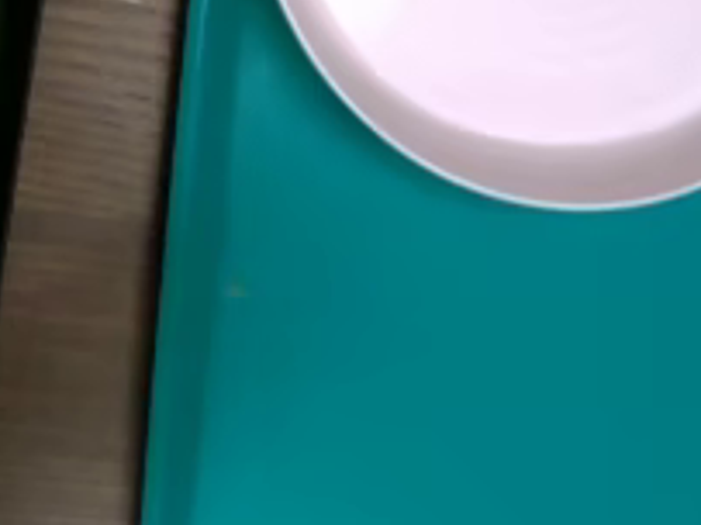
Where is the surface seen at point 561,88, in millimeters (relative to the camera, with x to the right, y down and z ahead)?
(58, -49, 320)

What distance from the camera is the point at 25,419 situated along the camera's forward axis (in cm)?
30.4

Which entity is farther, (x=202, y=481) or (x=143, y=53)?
(x=202, y=481)

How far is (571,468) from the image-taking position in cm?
34.6

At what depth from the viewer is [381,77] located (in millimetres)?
304

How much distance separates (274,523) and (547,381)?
8.9 centimetres

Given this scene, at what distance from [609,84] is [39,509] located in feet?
0.650

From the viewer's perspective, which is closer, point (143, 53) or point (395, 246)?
point (143, 53)

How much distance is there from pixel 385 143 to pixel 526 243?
0.051 metres

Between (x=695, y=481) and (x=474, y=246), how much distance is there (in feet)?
0.332

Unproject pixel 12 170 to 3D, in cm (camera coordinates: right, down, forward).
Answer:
(-8.9, -2.4, 28.7)

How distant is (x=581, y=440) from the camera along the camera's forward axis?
13.59 inches

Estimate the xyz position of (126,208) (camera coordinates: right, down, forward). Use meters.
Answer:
(-0.061, -0.015, 0.301)

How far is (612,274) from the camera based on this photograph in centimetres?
33.9

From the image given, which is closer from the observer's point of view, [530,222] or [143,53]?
[143,53]

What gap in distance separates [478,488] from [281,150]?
11.5 cm

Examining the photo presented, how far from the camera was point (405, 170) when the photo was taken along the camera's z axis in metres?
0.317

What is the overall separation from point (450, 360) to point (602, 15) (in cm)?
10.6

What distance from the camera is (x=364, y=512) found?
1.089 ft

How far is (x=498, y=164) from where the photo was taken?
1.024 feet

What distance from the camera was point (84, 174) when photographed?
29.6 centimetres
